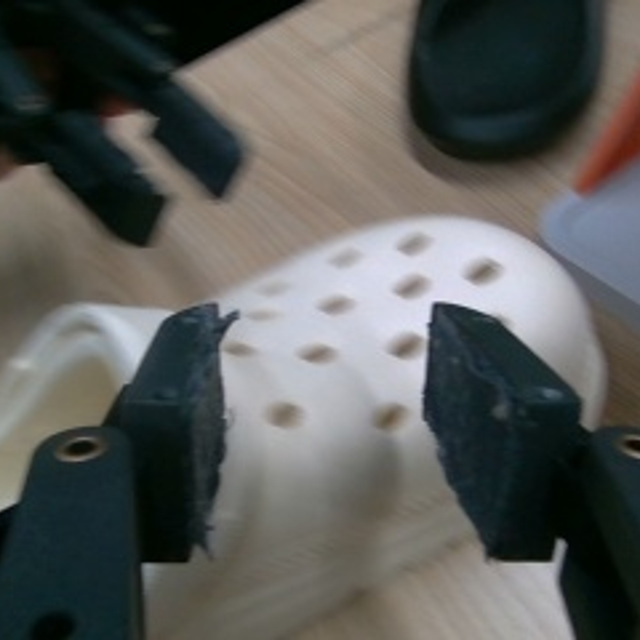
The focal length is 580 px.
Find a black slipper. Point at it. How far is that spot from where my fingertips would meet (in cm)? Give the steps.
Where the fingertips would meet: pixel (324, 353), depth ≈ 11.2 cm
Black slipper: pixel (505, 54), depth ≈ 28.4 cm
Ahead = object depth − fingertip depth = 28.4 − 11.2 = 17.2 cm
Right of the fingertips ≈ 10.3 cm
Down from the fingertips ≈ -13.7 cm
Distance = √(ahead² + right² + down²) = √(17.2² + 10.3² + (-13.7)²) = 24.3 cm
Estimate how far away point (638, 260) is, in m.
0.215
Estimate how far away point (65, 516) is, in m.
0.060
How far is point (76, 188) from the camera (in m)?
0.173
